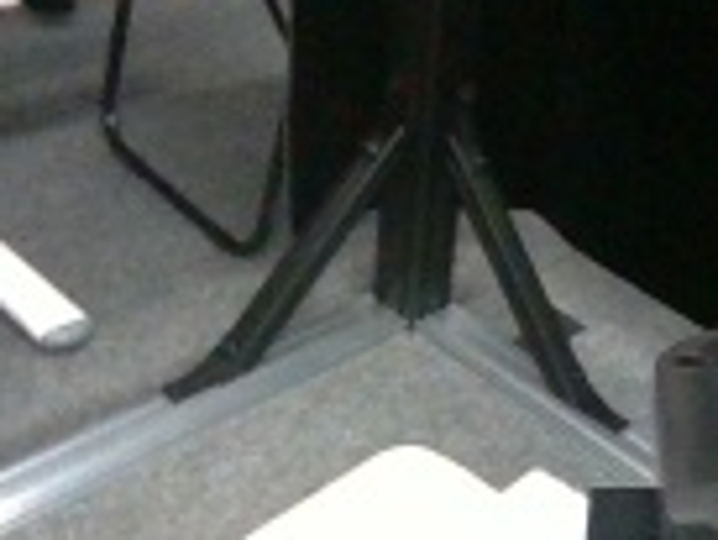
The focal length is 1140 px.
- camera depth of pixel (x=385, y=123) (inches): 59.5
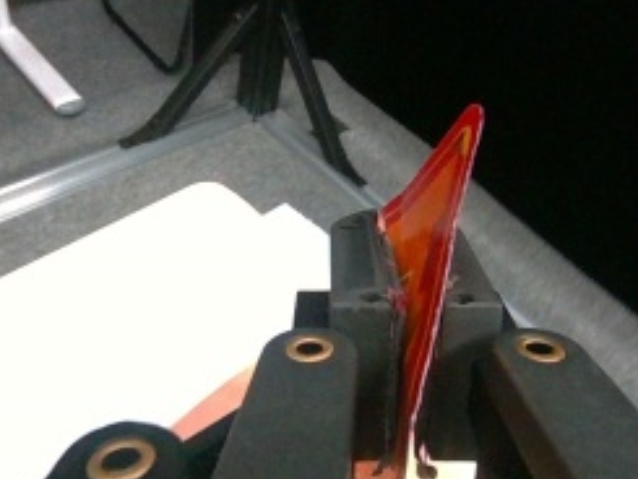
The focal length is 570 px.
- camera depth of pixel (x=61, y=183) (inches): 47.6
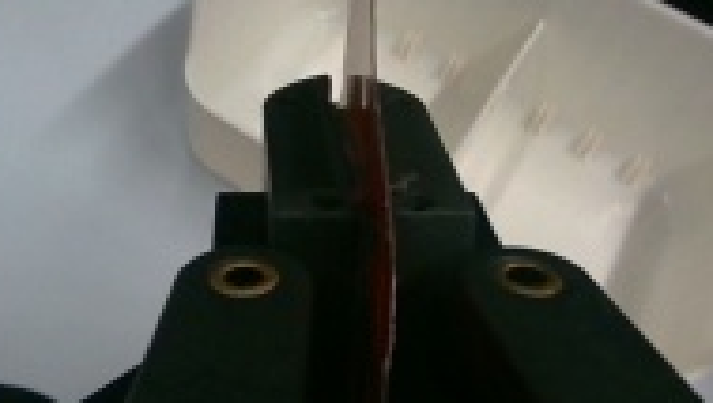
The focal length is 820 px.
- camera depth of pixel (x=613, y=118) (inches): 15.9
